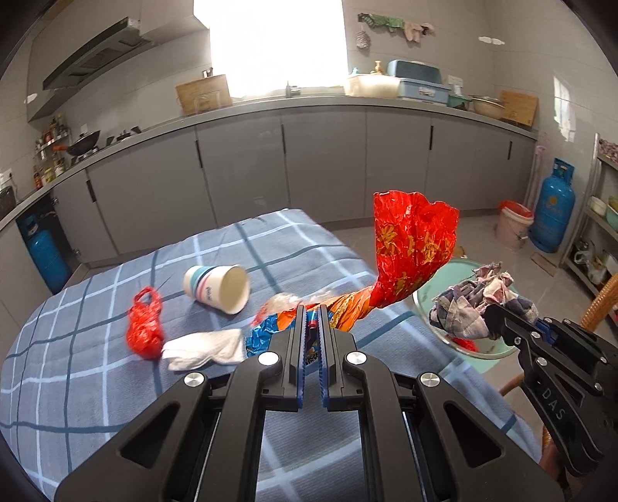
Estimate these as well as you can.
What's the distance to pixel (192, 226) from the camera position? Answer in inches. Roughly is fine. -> approx. 50 inches
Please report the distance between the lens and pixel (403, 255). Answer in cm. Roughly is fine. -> approx. 12 centimeters
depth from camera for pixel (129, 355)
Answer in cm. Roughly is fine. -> approx. 25 centimeters
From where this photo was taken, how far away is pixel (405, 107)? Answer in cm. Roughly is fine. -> approx. 100 centimeters
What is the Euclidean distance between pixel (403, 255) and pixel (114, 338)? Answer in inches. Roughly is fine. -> approx. 17 inches
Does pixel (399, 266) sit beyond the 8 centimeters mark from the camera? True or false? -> true
